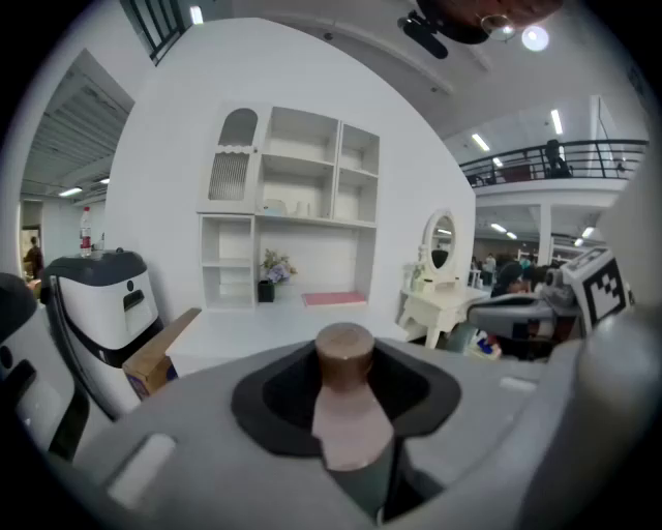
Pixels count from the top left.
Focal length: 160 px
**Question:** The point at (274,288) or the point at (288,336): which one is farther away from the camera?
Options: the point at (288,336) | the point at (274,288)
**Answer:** the point at (274,288)

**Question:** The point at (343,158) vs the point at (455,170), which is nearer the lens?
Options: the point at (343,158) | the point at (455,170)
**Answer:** the point at (343,158)

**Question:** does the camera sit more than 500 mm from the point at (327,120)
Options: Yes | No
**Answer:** Yes

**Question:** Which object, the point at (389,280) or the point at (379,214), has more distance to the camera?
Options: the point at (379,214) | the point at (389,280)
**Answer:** the point at (389,280)

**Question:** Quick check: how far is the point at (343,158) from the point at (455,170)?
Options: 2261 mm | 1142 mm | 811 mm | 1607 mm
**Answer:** 1607 mm

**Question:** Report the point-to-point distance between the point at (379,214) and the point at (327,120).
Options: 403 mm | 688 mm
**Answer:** 688 mm

